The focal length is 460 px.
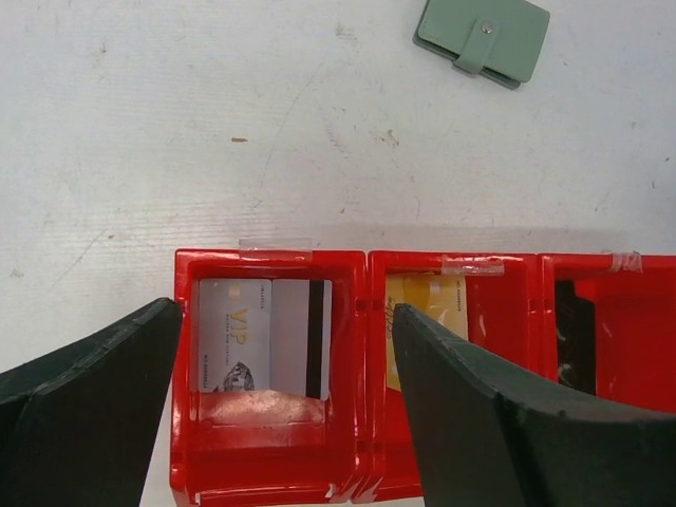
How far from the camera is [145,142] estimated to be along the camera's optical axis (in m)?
0.34

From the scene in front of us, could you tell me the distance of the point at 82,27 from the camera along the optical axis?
0.34 meters

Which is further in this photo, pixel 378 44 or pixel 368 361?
pixel 378 44

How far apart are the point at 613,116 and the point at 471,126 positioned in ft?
0.47

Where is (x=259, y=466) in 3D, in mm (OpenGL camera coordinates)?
(-58, -157, -329)

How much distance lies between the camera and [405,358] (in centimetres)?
13.4

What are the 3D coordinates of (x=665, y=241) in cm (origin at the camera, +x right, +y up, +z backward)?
(30.2, 1.1, -44.6)

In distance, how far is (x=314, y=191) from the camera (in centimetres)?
37.2

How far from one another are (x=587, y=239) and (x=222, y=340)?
1.090ft

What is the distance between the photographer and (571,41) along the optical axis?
0.44 m

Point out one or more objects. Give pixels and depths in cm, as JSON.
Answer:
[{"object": "red three-compartment tray", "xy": [277, 481], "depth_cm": 31.0}]

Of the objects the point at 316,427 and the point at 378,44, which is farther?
the point at 378,44

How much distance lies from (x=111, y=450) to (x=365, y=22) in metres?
0.39

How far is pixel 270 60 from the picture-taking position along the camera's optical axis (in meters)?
0.37

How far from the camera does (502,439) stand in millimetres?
71

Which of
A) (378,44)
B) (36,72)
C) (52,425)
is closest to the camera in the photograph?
(52,425)

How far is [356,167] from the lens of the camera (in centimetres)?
38.2

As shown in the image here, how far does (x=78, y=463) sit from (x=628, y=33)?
54.9cm
